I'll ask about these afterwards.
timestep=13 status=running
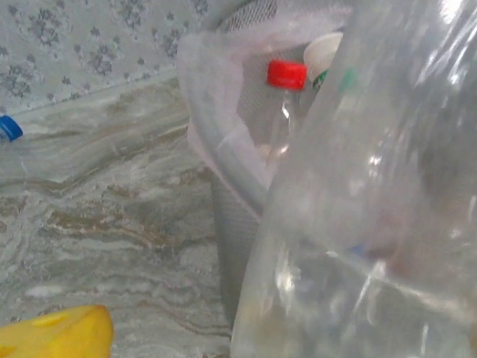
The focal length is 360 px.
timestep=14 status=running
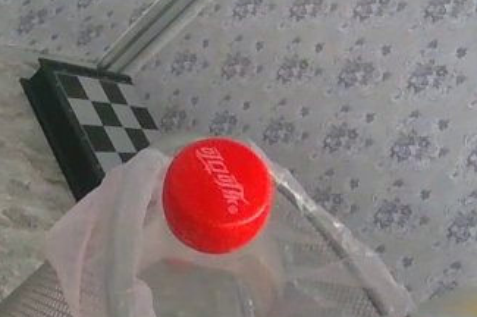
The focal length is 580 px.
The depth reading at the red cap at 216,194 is 15.1 cm.
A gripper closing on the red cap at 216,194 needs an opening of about 2.9 cm.
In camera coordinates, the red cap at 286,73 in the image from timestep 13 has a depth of 26.7 cm.
